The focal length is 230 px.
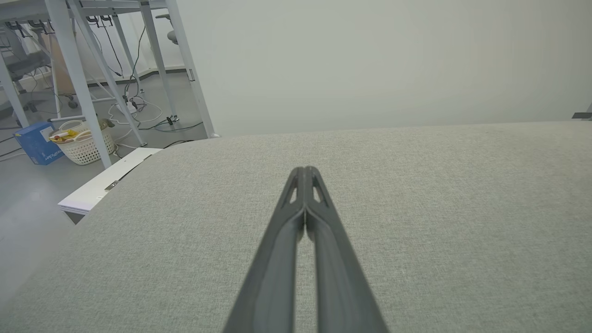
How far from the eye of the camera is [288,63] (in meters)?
0.62

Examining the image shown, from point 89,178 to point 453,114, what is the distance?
5.183ft

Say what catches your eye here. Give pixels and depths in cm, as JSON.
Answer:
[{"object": "white basket", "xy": [83, 141], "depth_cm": 110.7}]

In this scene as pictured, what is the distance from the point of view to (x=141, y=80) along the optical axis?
2.59 metres

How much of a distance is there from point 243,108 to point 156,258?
21.14 inches

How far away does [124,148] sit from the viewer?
1.28 metres

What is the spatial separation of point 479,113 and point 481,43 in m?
0.20

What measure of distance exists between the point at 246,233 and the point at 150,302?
110 mm

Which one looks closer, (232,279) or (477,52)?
(232,279)

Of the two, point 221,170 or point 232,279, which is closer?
point 232,279

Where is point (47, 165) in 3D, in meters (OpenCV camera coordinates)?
(-1.469, 0.045, 1.258)

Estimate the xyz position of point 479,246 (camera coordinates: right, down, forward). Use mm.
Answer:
(186, 91, 224)

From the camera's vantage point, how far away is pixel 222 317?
197mm

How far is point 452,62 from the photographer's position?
0.59 metres

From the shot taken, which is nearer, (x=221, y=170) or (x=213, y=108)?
(x=221, y=170)

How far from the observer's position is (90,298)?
0.698 ft

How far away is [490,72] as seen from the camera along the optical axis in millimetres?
597

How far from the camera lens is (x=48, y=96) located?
7.038ft
